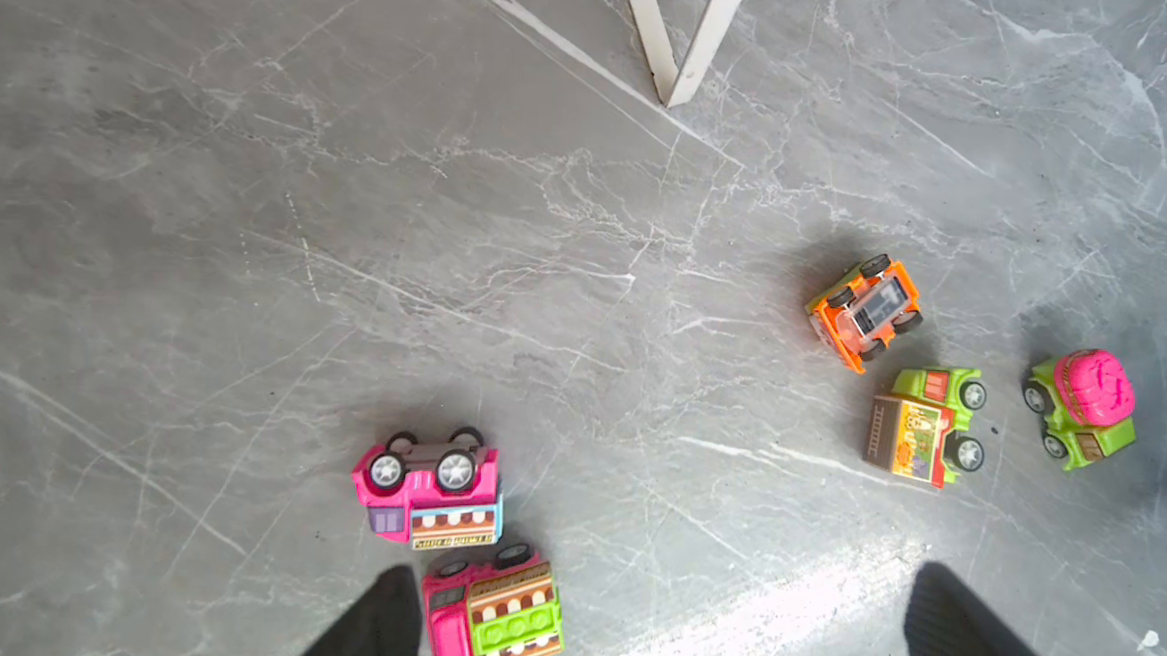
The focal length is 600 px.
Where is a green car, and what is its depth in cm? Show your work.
Location: (1074, 444)
Opposite edges: (1063, 359), (1104, 458)
Size in the image = sqrt((1104 - 1063)^2 + (458 - 359)^2) = 107 px
Physical size ≈ 4.5 cm
Distance from the camera = focal length * physical size / size in the image = 600 * 4.5 / 107 = 25.2 cm
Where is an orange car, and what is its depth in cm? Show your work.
Location: (865, 310)
Opposite edges: (842, 278), (893, 339)
Size in the image = sqrt((893 - 842)^2 + (339 - 278)^2) = 80 px
Physical size ≈ 3.4 cm
Distance from the camera = focal length * physical size / size in the image = 600 * 3.4 / 80 = 25.5 cm
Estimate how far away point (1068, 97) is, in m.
0.314
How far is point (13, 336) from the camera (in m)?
0.208
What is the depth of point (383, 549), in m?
0.226
